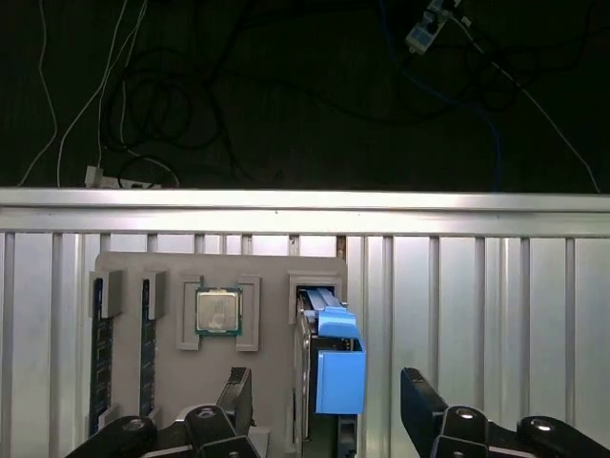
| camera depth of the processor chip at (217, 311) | 295 millimeters |
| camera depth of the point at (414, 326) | 320 millimeters |
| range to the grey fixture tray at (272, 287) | 309 millimeters |
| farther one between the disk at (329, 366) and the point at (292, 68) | the point at (292, 68) |
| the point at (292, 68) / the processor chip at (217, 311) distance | 1035 millimeters |
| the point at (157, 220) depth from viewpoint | 316 millimeters |
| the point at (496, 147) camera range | 1172 millimeters |
